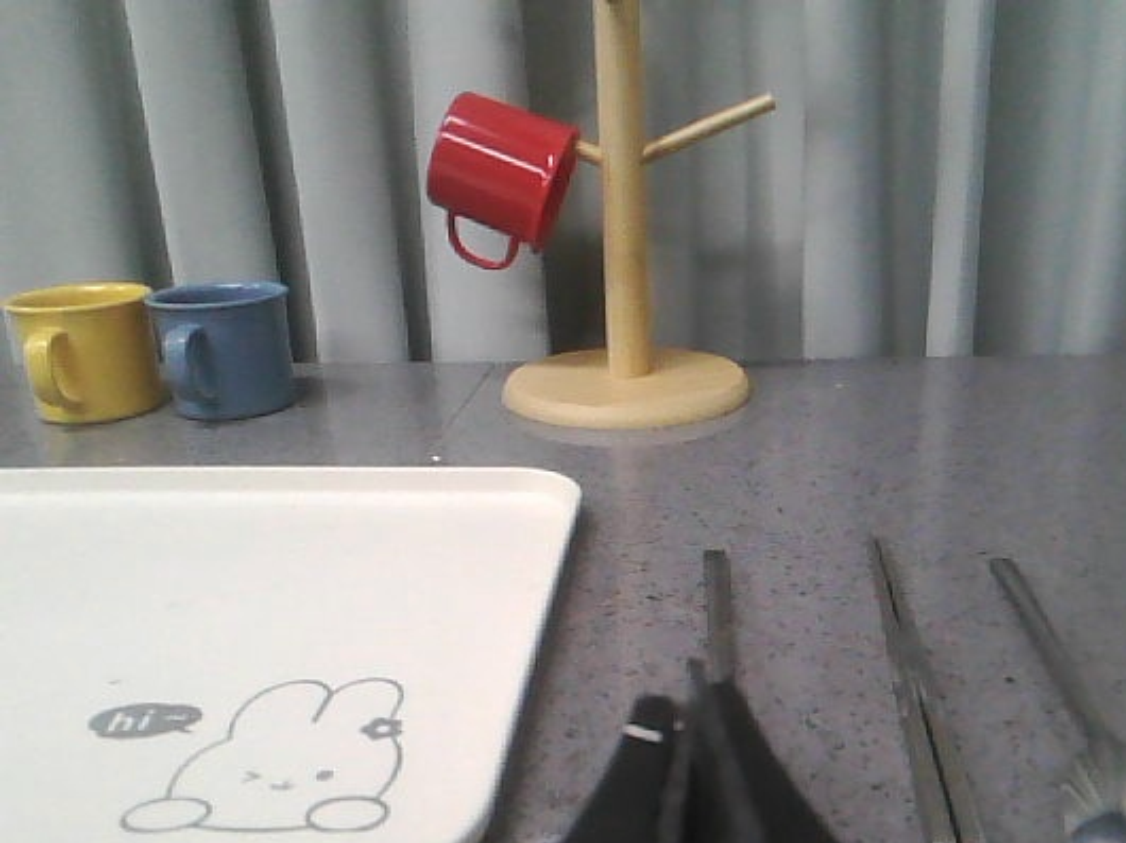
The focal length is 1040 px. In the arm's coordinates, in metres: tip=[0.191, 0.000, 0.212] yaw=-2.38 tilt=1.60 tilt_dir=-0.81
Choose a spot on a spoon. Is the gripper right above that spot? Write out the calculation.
Spoon: pixel (1105, 752)
Spot straight below the gripper: below the image
Offset right in the image ~ 0.110 m
Offset up in the image ~ 0.153 m
Image right, in the arm's axes = (cos(yaw), sin(yaw)) = (cos(-2.38), sin(-2.38)) = (-0.724, -0.690)
Image up, in the arm's axes = (-sin(yaw), cos(yaw)) = (0.690, -0.724)
Move = offset right * image right + offset up * image up = 0.110 * (-0.724, -0.690) + 0.153 * (0.690, -0.724) = (0.026, -0.187) m
Target = tip + move = (0.191, 0.000) + (0.026, -0.187) = (0.217, -0.187) m
Distance to move = sqrt(0.026**2 + (-0.187)**2) = 0.189 m
Lined up (within 0.02 m)? 0.189 >= 0.02, so no
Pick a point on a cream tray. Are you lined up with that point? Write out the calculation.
Cream tray: pixel (279, 640)
Spot straight below the gripper: below the image
Offset right in the image ~ -0.142 m
Offset up in the image ~ 0.217 m
Image right, in the arm's axes = (cos(yaw), sin(yaw)) = (cos(-2.38), sin(-2.38)) = (-0.724, -0.690)
Image up, in the arm's axes = (-sin(yaw), cos(yaw)) = (0.690, -0.724)
Move = offset right * image right + offset up * image up = -0.142 * (-0.724, -0.690) + 0.217 * (0.690, -0.724) = (0.253, -0.059) m
Target = tip + move = (0.191, 0.000) + (0.253, -0.059) = (0.444, -0.059) m
Distance to move = sqrt(0.253**2 + (-0.059)**2) = 0.260 m
Lined up (within 0.02 m)? 0.260 >= 0.02, so no
